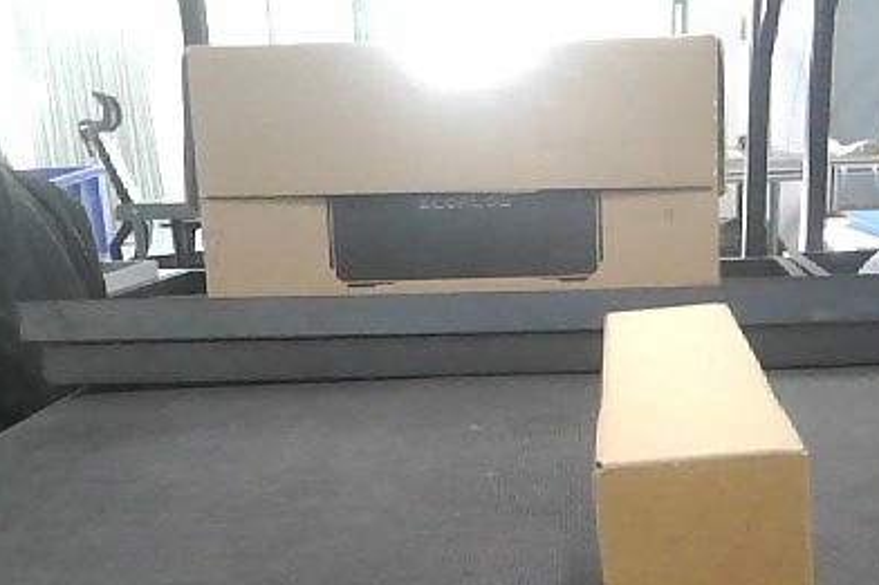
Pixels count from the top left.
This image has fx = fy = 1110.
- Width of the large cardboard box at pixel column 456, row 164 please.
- Best guess: 19.1 cm.
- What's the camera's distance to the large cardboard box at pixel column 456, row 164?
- I'd say 100.1 cm.
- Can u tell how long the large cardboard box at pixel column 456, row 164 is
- I'd say 47.1 cm.
